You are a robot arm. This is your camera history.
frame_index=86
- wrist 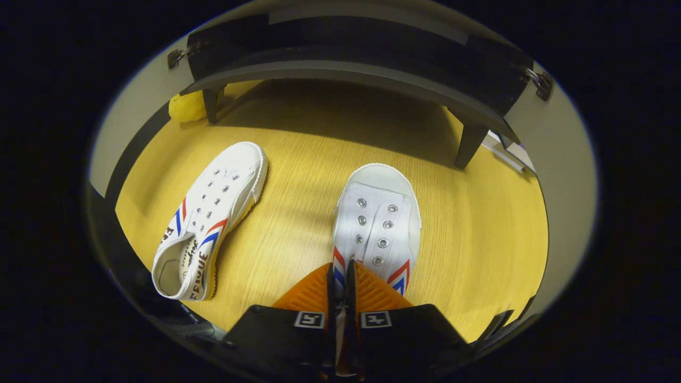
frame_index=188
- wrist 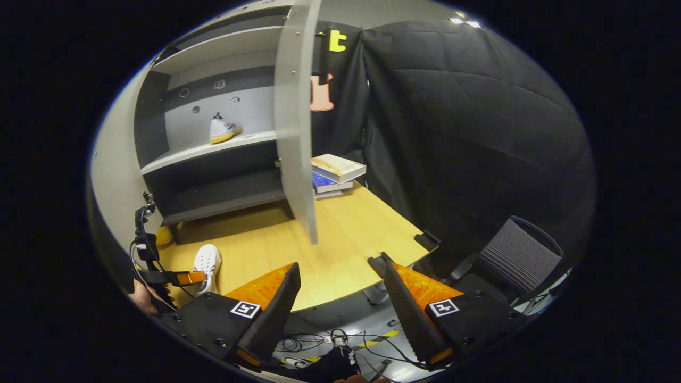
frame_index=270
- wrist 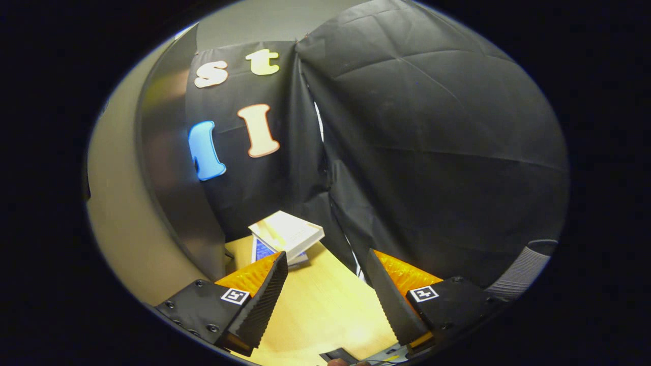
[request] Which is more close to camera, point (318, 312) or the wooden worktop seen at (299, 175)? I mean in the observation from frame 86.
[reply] point (318, 312)
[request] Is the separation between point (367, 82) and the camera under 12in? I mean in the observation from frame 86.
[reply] yes
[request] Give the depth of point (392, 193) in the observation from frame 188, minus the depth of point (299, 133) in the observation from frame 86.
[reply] 31.9in
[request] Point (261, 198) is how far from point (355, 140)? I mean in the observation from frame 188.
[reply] roughly 31.8in
